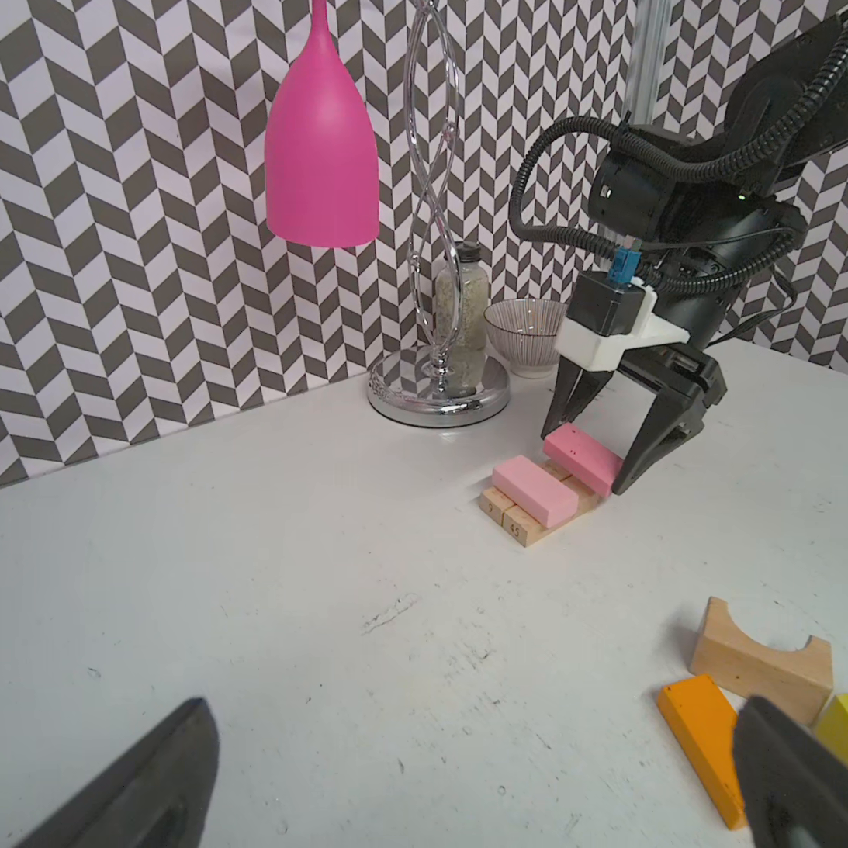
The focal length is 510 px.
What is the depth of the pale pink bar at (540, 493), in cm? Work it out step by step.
Real size: about 6.1 cm
Opposite edges: (502, 462), (570, 518)
Apparent size = sqrt((570 - 502)^2 + (518 - 462)^2) = 88 px
Distance = focal length * real size / apparent size = 510 * 6.1 / 88 = 35.4 cm
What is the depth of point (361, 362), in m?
0.636
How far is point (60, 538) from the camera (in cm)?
35.6
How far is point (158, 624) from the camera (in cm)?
30.1
